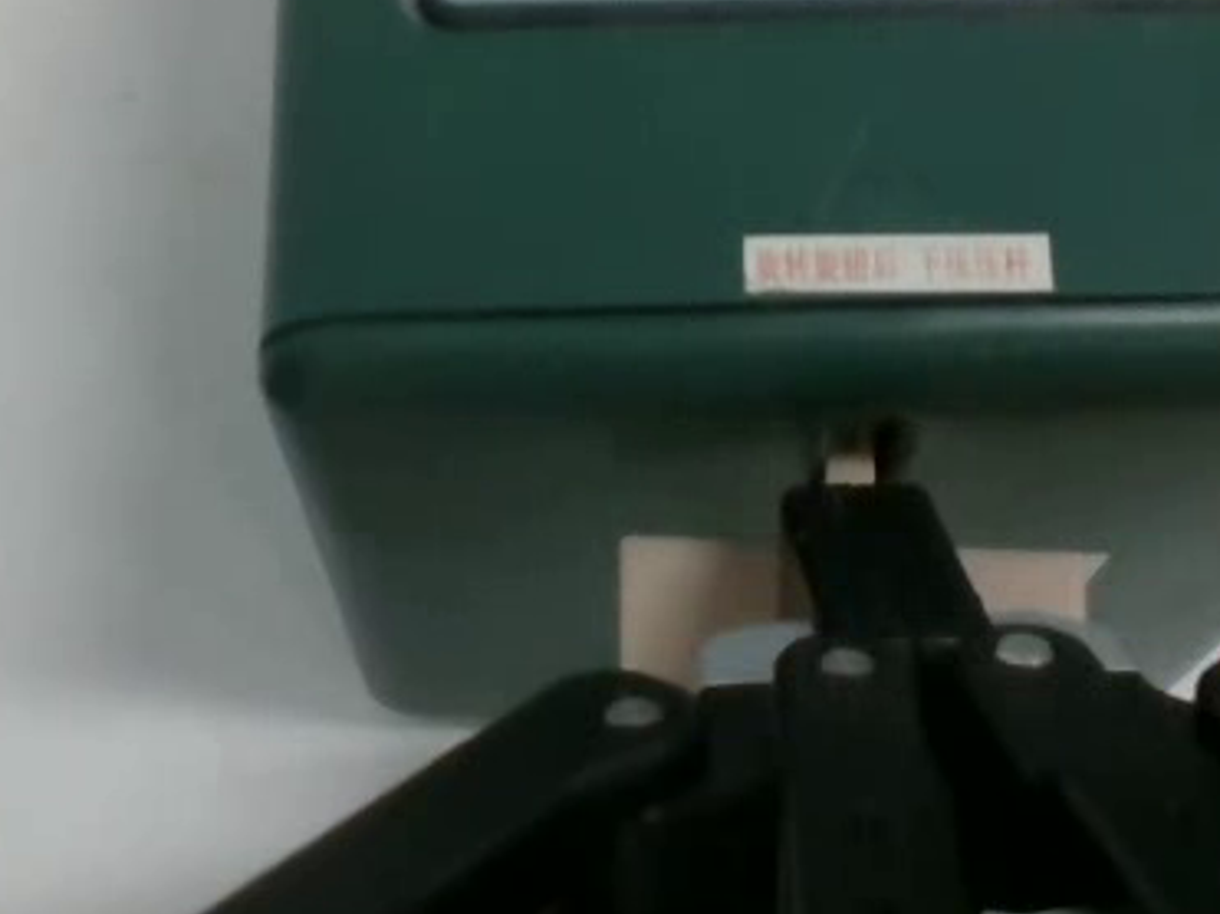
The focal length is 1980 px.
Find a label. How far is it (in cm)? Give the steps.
Pixel: (896, 261)
Edges: (744, 264), (1050, 264)
Apparent size = 1050 - 744 = 306 px
Physical size ≈ 3.0 cm
Distance from the camera = focal length × physical size / apparent size = 1980 × 3.0 / 306 = 19.4 cm
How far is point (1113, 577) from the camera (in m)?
0.25
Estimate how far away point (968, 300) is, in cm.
19.4
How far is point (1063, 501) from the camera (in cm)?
22.4
